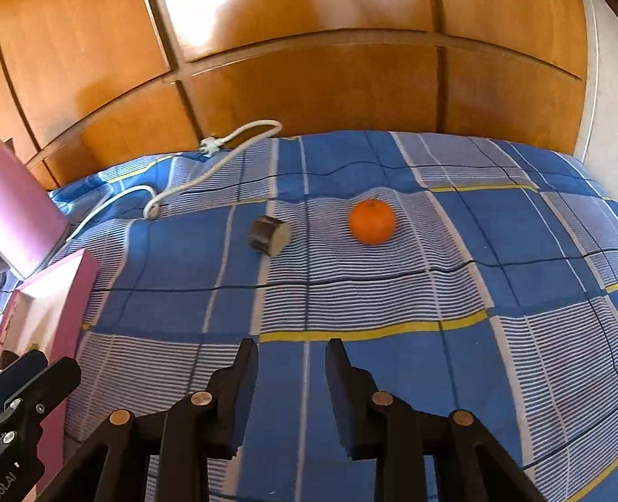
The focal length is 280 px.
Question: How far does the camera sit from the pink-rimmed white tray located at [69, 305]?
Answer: approximately 185 millimeters

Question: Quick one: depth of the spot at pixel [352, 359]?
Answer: approximately 160 millimeters

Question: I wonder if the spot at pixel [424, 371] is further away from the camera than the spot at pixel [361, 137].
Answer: no

